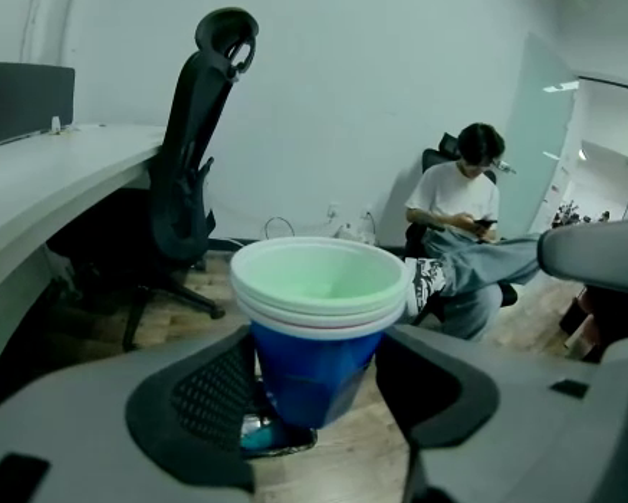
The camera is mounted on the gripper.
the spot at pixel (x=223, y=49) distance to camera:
0.433 m
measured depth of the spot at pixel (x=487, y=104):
1.188 m
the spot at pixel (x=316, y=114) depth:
1.019 m
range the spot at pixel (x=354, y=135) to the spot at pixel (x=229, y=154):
0.711 m
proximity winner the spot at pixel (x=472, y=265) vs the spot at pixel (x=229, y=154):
the spot at pixel (x=472, y=265)
